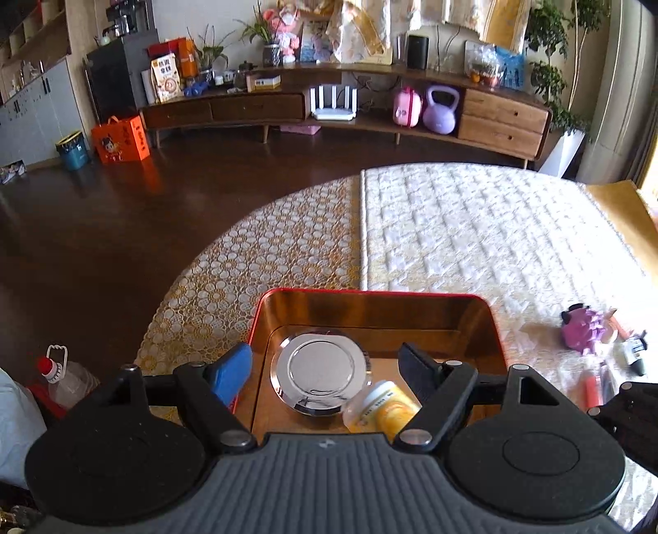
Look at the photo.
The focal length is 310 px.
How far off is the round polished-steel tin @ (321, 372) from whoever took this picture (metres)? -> 0.220 metres
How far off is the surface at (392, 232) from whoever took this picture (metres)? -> 0.375 metres
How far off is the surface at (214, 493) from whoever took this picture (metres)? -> 0.042 metres
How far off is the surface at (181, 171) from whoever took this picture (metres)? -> 1.558 metres
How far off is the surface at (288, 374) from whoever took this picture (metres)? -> 0.219 metres
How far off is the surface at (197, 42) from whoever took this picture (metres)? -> 1.515 metres
